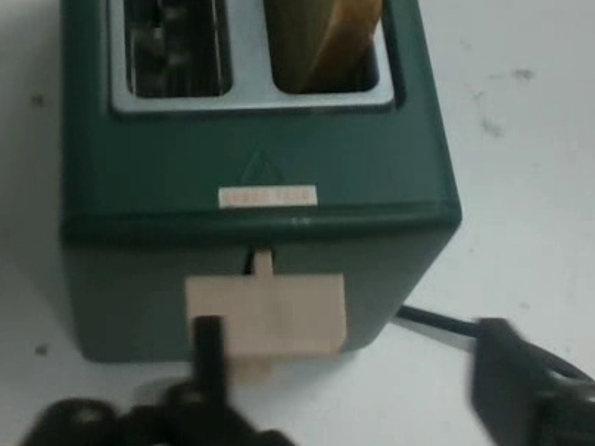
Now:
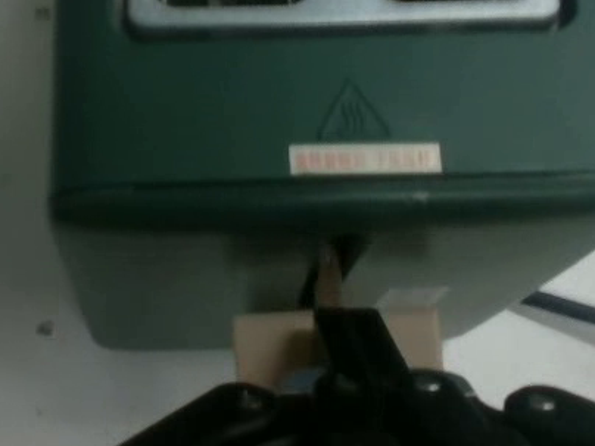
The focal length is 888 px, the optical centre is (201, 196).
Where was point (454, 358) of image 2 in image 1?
[364, 365]
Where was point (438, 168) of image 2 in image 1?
[314, 202]
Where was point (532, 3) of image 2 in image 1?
[376, 95]
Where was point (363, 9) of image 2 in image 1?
[266, 99]
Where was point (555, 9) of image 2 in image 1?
[391, 98]
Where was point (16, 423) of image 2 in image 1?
[19, 422]
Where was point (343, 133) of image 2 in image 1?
[254, 179]
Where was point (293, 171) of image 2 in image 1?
[221, 205]
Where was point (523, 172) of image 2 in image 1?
[371, 204]
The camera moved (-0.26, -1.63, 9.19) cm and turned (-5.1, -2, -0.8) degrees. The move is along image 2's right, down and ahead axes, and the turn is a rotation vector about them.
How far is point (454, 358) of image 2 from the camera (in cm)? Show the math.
Match in image 1: (364, 365)
Lens distortion: small
Without the rotation = (364, 365) rotated by (5.1, 2, 0.8) degrees = (392, 288)
Shift in y = 288 - 358 = -70 px
Pixels from centre = 288 - 196 = 92 px
Depth = (focal length × move down - pixels from centre × move ahead) / shift = (888 × (-1.63) - 92 × 9.19) / (-70) = (-1447.44 - 845.48) / (-70) = -2292.92 / (-70) = 32.8 cm
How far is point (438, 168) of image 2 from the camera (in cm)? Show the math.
Match in image 1: (314, 202)
Lens distortion: small
Without the rotation = (314, 202) rotated by (5.1, 2, 0.8) degrees = (347, 124)
Shift in x = 347 - 438 = -91 px
Pixels from centre = 347 - 201 = 146 px
Depth = (focal length × move right - pixels from centre × move ahead) / shift = (888 × (-0.26) - 146 × 9.19) / (-91) = (-230.88 - 1341.74) / (-91) = -1572.62 / (-91) = 17.3 cm
